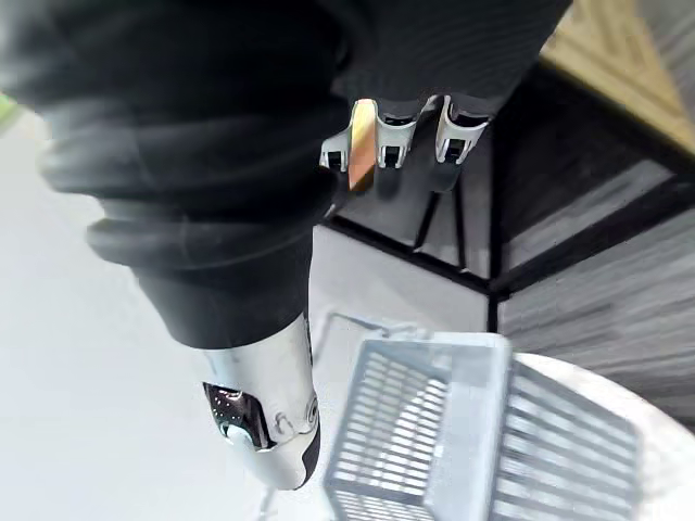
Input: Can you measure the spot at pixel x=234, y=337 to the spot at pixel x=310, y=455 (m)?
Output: Straight line: 0.056m.
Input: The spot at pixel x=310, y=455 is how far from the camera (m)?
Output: It's about 0.110m away.
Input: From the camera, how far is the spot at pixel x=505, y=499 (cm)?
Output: Depth: 28.4cm.
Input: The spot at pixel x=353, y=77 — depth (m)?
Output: 0.057m, roughly.
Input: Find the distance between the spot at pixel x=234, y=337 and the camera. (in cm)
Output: 8.1cm from the camera.
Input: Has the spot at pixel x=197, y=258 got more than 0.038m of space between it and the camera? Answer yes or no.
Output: Yes
